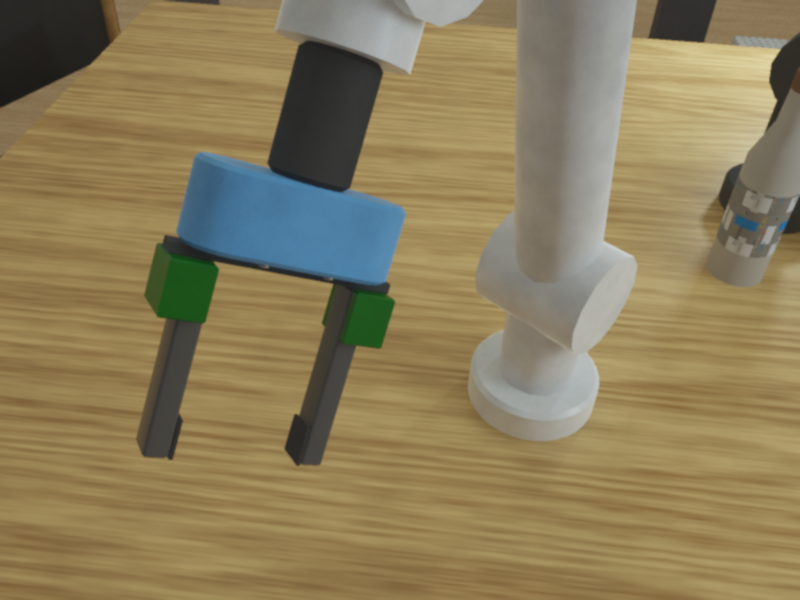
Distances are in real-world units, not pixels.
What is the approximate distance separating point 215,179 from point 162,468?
363 millimetres

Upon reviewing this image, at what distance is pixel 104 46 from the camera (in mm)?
1600

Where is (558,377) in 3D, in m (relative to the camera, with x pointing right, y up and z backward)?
(0.133, -0.065, -0.646)

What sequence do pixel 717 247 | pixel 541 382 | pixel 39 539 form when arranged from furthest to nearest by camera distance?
pixel 717 247 → pixel 541 382 → pixel 39 539

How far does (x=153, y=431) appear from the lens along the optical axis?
1.213ft

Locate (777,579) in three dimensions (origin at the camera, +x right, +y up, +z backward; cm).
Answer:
(28.1, -20.8, -57.5)

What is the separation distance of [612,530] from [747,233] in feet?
1.20

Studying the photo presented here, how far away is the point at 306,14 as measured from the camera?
335 millimetres

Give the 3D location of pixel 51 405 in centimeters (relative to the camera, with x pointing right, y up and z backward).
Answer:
(-30.4, -9.2, -67.4)

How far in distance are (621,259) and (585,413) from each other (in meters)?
0.16

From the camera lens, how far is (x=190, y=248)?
1.163ft

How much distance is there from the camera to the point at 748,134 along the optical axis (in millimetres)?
1093

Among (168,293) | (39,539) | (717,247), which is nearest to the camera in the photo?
(168,293)

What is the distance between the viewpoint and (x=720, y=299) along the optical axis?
817mm

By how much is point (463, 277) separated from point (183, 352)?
0.50 metres

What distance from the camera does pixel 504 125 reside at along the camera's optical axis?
1.09 metres

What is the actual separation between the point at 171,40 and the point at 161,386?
104.2 cm

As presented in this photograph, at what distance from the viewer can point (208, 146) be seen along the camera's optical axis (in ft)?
3.32

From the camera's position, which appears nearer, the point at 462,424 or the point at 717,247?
the point at 462,424

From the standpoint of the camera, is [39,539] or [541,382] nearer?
[39,539]

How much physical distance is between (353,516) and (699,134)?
779 millimetres

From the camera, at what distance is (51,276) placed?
0.80 meters
